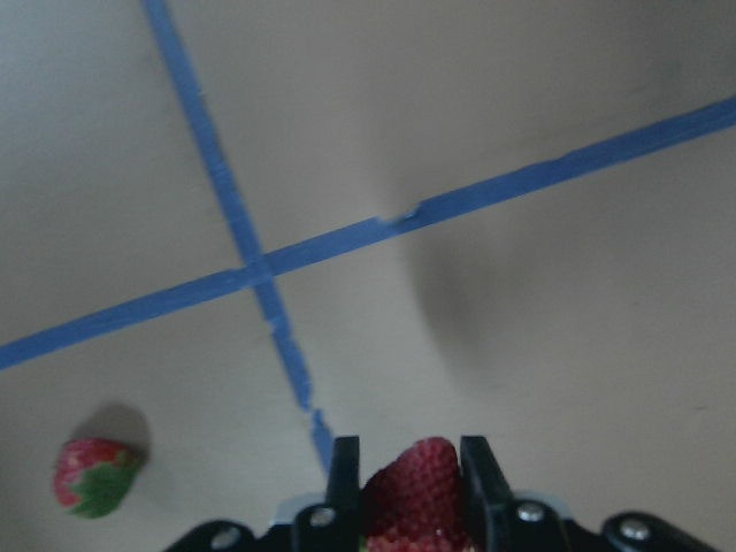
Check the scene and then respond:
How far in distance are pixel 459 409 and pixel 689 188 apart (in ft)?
0.400

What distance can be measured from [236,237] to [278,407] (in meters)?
0.074

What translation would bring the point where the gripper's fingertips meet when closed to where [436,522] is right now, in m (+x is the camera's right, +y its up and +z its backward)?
(0.005, -0.006, 0.022)

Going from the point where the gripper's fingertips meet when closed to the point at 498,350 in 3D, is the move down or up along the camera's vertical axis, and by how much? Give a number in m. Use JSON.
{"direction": "up", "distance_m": 0.029}

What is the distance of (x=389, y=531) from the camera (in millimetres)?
137

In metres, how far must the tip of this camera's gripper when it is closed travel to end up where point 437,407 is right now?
0.062

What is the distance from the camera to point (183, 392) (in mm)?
228

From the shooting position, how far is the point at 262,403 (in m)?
0.226

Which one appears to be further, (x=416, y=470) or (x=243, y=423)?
(x=243, y=423)

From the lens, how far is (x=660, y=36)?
18.9 centimetres

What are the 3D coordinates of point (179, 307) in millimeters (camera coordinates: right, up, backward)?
(-79, -12, -222)

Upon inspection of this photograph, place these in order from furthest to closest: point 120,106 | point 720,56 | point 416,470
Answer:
point 120,106
point 720,56
point 416,470

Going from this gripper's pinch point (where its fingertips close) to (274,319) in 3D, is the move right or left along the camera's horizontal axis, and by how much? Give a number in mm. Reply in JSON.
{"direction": "left", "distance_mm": 51}

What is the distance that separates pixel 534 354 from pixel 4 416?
23.4cm

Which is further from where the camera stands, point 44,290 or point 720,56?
point 44,290

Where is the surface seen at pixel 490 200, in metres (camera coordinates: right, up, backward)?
(0.046, 0.030, -0.204)

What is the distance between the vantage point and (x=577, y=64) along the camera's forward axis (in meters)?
0.193

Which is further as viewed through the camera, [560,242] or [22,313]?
[22,313]

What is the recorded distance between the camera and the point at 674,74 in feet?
0.627

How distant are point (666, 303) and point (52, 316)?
25.1cm

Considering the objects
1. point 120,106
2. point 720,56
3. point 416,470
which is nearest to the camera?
point 416,470

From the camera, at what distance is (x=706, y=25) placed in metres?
0.187

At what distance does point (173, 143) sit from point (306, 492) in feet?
0.511

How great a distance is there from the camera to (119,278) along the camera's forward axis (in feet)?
0.728

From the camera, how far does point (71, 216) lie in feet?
0.718

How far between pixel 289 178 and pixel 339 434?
0.108 metres

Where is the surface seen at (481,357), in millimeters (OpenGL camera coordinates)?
(45, -32, -215)
